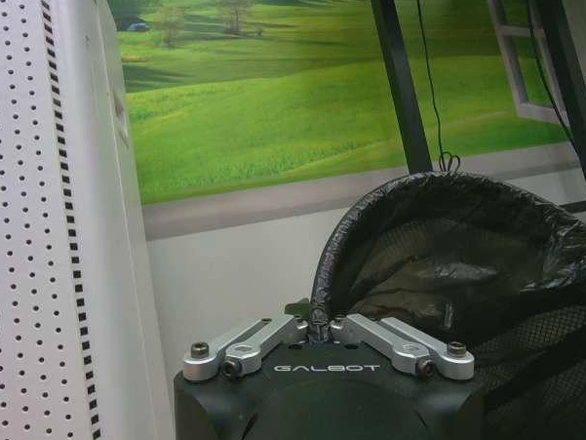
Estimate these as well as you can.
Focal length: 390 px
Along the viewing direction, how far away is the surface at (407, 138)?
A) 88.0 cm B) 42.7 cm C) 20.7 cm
A
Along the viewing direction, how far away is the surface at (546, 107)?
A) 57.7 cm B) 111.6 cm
B
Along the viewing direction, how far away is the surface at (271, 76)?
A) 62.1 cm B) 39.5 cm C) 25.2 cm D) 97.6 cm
D
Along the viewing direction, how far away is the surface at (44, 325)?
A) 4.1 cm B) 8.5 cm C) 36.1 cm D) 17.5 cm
C
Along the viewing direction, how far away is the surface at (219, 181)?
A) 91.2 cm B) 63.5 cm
A
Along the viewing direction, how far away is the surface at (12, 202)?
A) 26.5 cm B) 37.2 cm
B
